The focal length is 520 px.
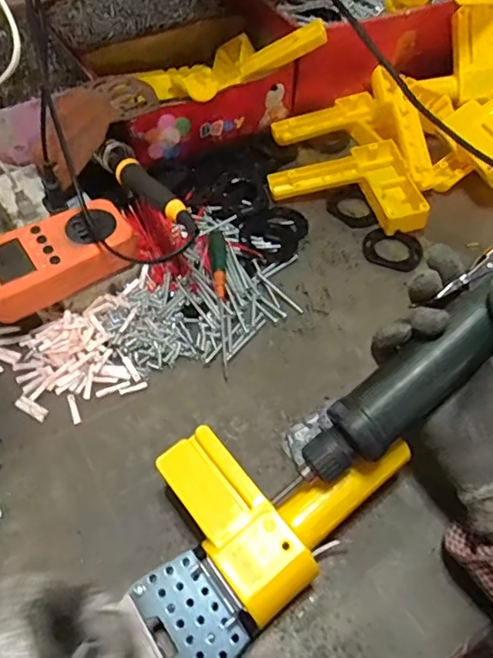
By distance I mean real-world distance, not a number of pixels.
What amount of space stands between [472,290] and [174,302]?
0.815 ft

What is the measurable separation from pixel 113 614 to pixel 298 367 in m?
0.238

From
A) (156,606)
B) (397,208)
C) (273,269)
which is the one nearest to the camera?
(156,606)

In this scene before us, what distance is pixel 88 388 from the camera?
0.419 meters

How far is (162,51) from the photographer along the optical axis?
0.636m

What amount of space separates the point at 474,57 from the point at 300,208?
11.47 inches

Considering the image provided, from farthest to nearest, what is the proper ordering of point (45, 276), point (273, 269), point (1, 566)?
point (273, 269), point (45, 276), point (1, 566)

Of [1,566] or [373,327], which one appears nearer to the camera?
[1,566]

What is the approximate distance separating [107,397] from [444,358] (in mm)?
254

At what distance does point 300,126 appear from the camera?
59.8cm

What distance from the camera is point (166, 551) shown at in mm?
353

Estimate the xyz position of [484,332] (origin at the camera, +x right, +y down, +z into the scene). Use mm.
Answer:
(145, 2, 318)

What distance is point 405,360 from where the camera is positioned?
32.2 cm

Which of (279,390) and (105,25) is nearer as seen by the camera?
(279,390)

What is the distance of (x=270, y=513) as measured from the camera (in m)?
0.317

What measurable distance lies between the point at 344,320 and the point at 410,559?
0.663 feet

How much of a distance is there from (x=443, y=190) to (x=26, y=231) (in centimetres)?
42.0

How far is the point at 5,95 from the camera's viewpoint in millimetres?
568

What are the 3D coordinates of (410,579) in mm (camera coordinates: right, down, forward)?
(108, 165, 345)

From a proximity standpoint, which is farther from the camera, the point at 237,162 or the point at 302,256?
the point at 237,162

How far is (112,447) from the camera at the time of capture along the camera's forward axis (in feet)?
1.297

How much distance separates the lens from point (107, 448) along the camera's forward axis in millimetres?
395

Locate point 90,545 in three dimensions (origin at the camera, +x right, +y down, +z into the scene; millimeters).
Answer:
(-106, 147, 357)
